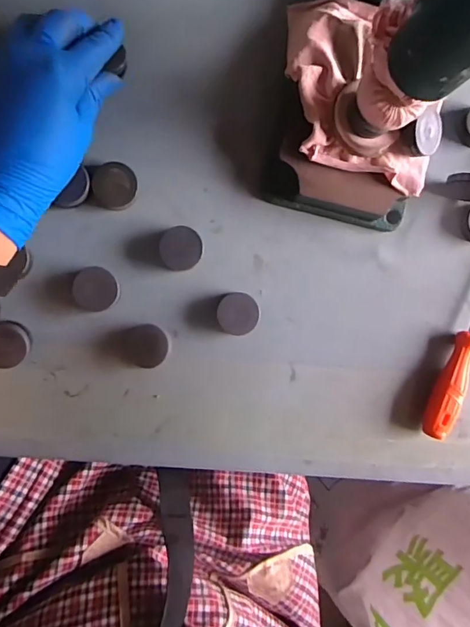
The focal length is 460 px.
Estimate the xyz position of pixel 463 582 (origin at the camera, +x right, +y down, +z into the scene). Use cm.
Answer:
(28.5, 33.5, 56.8)

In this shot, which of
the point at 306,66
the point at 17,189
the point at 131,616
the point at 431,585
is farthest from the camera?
the point at 431,585

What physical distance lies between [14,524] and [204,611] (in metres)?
0.182

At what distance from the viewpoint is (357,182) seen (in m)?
0.337

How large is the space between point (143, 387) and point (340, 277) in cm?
18.1

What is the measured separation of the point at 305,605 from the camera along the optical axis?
0.443 metres

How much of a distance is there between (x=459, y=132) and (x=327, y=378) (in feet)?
0.751

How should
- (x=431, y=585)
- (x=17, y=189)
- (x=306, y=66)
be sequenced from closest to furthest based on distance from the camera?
(x=17, y=189)
(x=306, y=66)
(x=431, y=585)

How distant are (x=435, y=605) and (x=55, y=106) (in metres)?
0.675

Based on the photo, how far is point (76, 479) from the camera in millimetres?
434

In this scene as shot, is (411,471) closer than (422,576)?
Yes

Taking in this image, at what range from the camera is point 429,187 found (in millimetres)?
369

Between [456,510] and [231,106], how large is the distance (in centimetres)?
62.9

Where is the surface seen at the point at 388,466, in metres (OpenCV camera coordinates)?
(0.129, 0.128, 0.384)

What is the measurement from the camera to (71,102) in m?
0.292

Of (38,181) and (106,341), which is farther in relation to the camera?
(106,341)

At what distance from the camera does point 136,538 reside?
0.423m

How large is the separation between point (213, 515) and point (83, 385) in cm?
18.9

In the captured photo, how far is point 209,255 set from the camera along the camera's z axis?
35.9cm

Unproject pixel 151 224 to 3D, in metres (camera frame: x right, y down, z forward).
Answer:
(-0.064, -0.068, 0.353)

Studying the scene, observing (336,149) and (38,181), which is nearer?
(38,181)

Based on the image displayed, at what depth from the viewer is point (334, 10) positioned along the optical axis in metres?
0.331

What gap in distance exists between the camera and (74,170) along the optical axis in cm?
31.4
